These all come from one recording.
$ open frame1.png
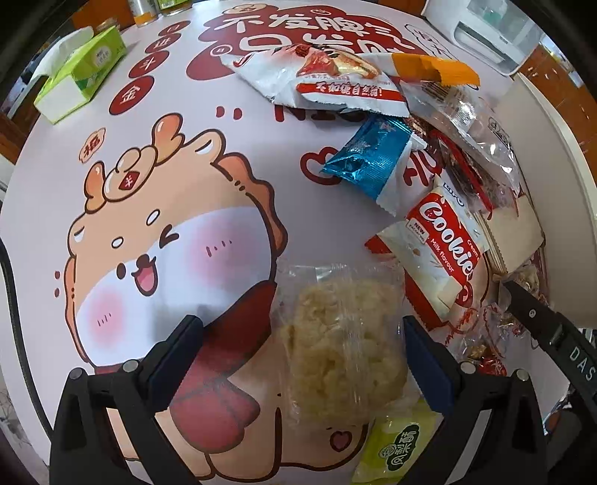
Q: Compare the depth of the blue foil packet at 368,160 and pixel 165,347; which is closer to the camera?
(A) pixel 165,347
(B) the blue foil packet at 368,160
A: (A) pixel 165,347
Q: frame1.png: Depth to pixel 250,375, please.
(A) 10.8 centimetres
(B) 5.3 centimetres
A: (A) 10.8 centimetres
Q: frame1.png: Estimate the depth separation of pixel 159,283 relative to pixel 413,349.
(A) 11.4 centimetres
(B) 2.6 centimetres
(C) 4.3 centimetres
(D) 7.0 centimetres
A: (B) 2.6 centimetres
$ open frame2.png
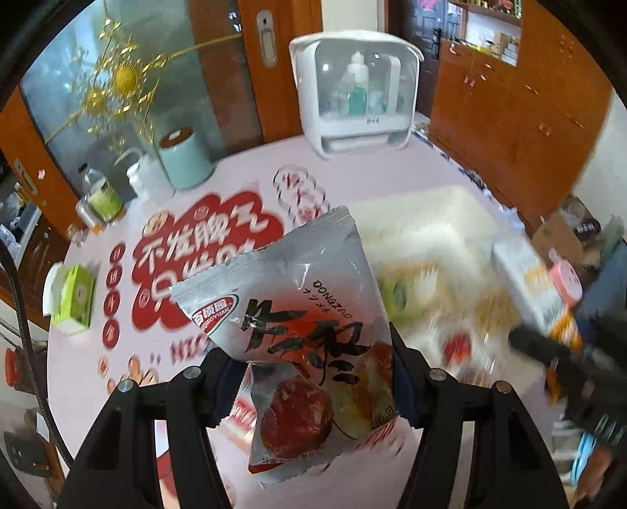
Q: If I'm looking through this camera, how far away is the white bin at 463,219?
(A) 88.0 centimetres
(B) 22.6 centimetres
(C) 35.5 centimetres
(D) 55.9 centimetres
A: (C) 35.5 centimetres
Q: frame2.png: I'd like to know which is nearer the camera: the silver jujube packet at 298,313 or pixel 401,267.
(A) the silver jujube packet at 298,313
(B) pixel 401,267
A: (A) the silver jujube packet at 298,313
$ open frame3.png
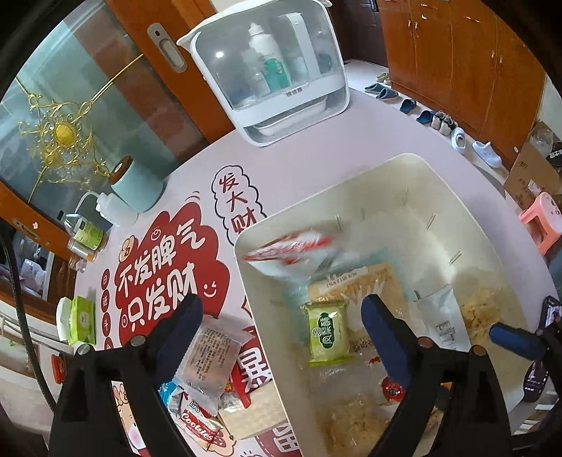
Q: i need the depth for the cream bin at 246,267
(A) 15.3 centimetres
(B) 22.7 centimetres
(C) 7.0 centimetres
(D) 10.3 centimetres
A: (B) 22.7 centimetres
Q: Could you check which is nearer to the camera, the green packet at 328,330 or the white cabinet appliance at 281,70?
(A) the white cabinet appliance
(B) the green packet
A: (B) the green packet
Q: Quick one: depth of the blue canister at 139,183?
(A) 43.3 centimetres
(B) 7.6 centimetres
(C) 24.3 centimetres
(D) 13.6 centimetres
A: (A) 43.3 centimetres
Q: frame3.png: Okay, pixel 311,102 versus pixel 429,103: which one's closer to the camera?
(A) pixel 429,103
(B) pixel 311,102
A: (B) pixel 311,102
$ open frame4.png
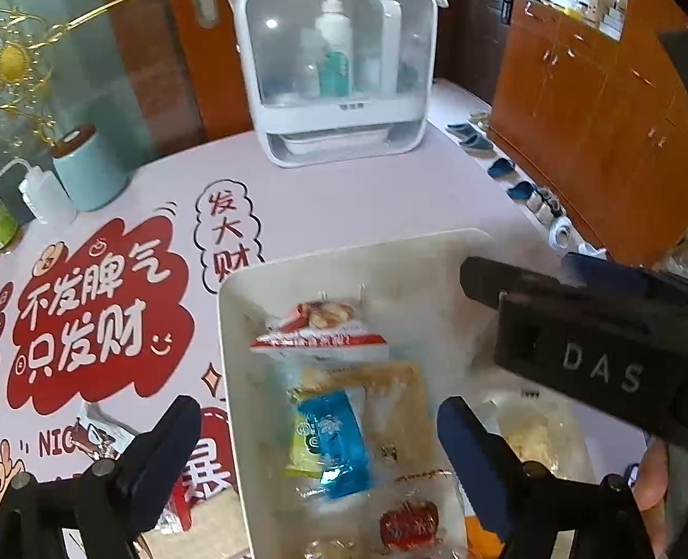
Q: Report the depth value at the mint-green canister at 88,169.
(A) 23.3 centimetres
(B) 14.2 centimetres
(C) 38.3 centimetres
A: (C) 38.3 centimetres
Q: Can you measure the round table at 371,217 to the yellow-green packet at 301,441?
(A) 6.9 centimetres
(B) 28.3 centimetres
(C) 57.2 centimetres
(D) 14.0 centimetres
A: (B) 28.3 centimetres
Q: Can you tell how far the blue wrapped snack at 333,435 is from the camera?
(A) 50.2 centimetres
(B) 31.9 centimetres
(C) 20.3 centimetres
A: (C) 20.3 centimetres
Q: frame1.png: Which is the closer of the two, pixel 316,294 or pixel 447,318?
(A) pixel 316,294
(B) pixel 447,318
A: (A) pixel 316,294
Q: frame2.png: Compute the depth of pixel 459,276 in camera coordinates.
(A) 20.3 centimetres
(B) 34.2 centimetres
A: (B) 34.2 centimetres
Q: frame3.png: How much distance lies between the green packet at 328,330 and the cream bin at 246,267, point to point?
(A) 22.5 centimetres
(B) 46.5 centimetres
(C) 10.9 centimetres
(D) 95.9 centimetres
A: (C) 10.9 centimetres
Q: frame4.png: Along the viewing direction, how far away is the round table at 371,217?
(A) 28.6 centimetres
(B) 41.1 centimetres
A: (B) 41.1 centimetres
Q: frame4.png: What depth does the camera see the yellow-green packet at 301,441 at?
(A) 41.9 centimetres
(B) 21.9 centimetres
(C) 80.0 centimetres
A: (B) 21.9 centimetres
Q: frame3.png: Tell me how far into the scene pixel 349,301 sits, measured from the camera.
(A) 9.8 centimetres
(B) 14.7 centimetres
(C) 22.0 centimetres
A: (C) 22.0 centimetres
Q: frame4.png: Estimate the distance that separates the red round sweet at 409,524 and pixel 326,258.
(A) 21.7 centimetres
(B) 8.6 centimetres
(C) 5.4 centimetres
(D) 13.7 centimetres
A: (A) 21.7 centimetres
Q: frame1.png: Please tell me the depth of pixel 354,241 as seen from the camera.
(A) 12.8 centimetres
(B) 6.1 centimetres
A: (A) 12.8 centimetres
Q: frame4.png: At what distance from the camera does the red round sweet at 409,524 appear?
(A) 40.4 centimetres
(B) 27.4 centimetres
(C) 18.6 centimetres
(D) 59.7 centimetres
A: (C) 18.6 centimetres
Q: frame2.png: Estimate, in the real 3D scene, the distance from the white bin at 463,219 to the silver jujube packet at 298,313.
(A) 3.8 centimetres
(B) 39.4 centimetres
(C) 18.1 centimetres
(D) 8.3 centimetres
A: (B) 39.4 centimetres
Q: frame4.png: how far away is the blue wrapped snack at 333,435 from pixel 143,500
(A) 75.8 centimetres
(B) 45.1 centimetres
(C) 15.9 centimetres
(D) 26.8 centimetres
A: (C) 15.9 centimetres
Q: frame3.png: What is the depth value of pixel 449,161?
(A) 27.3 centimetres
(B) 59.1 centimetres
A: (A) 27.3 centimetres
